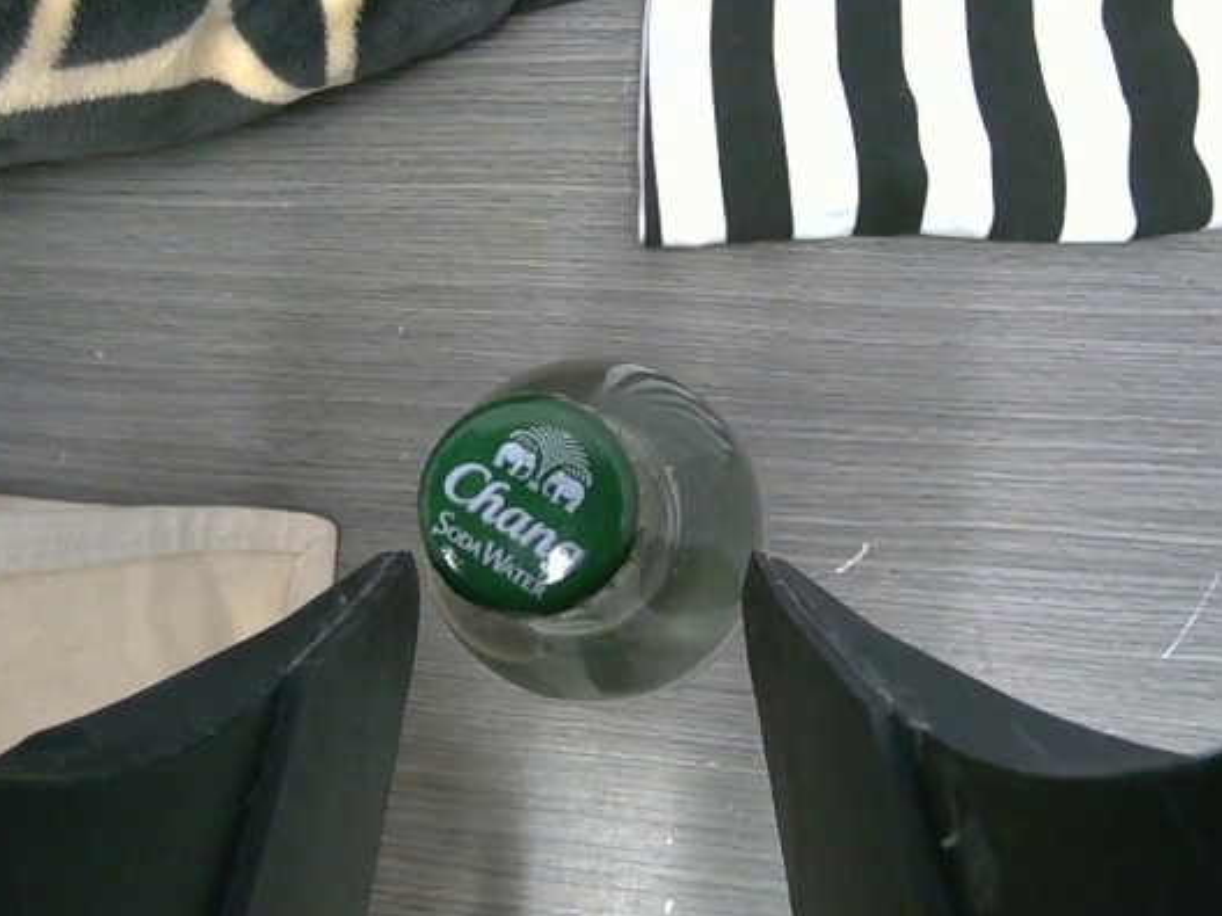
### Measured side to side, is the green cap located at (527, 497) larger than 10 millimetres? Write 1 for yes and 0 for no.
1

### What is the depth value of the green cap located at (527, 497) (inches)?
About 4.7 inches from the camera.

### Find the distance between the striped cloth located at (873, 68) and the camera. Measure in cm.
Roughly 26.6 centimetres.

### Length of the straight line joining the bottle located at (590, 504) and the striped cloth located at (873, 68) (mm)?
They're about 207 millimetres apart.

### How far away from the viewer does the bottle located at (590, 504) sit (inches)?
Estimated at 4.7 inches.

